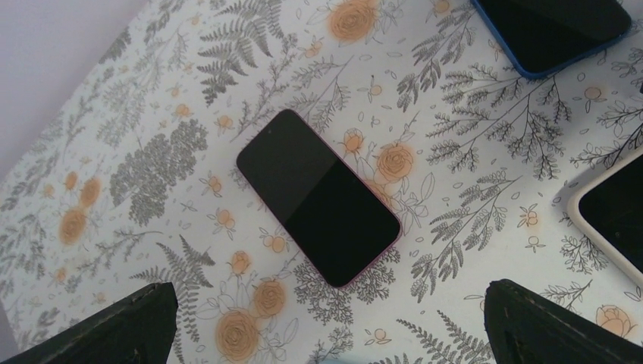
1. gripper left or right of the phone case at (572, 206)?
Left.
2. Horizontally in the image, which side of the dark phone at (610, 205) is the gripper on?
Left.
